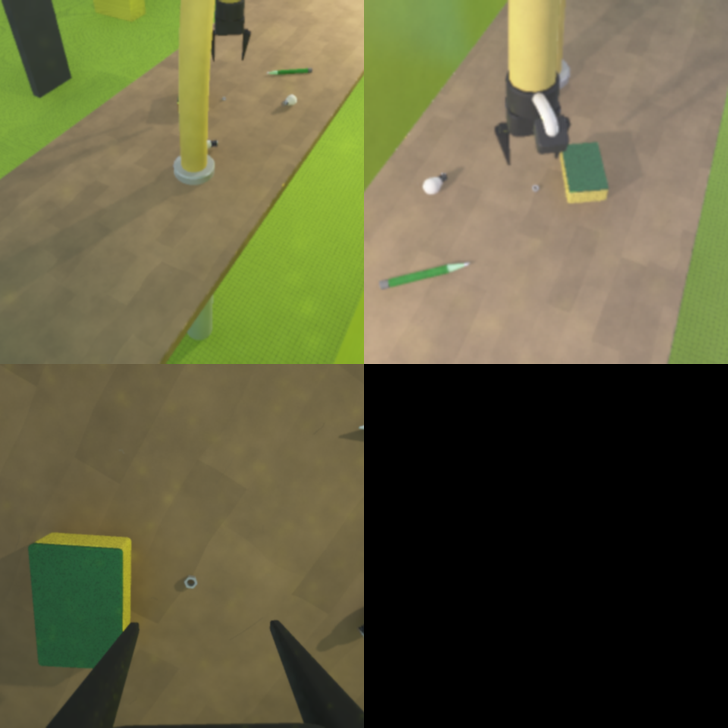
Camera distance of the sponge near (79, 596)?
Answer: 23.2 centimeters
What's farther from the viewpoint: the nut near (190, 584) or the point at (121, 701)?
Answer: the point at (121, 701)
How far away does the point at (125, 403) sit from the point where this was shot?
Answer: 22.7 centimeters
For this image, determine the depth of the point at (300, 509).
Answer: 24.4 centimeters
What depth does the camera see the point at (53, 478) at?
Answer: 24.5 centimeters
I'd like the distance from the camera to the point at (74, 633).
Answer: 24.2 centimeters
Range to the point at (107, 553)?
Answer: 22.2 centimeters
